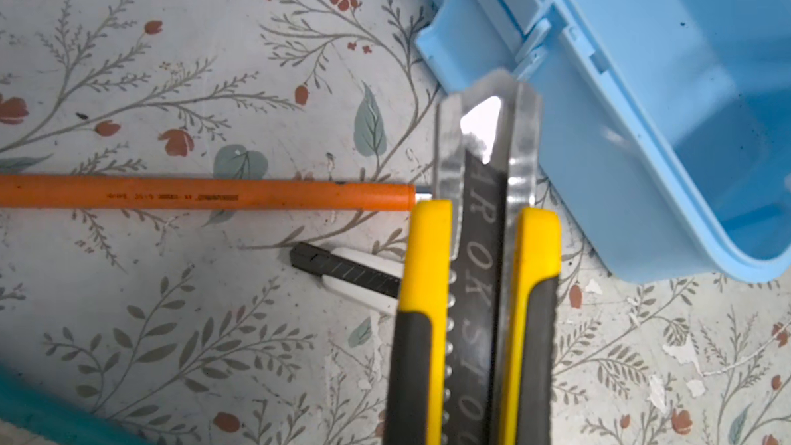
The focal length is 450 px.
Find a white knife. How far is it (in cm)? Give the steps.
Location: (354, 273)
Edge pixels: (339, 294), (352, 248)
Apparent size = sqrt((352 - 339)^2 + (294 - 248)^2) = 48 px
Real size: about 1.8 cm
Depth = focal length * real size / apparent size = 450 * 1.8 / 48 = 16.9 cm
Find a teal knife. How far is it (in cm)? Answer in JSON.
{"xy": [28, 434], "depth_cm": 15.2}
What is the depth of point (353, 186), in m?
0.185
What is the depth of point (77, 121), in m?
0.171
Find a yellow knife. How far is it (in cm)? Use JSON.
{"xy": [427, 268], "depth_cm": 7.8}
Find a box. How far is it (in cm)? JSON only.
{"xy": [684, 7], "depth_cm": 26.0}
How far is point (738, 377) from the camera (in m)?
0.238
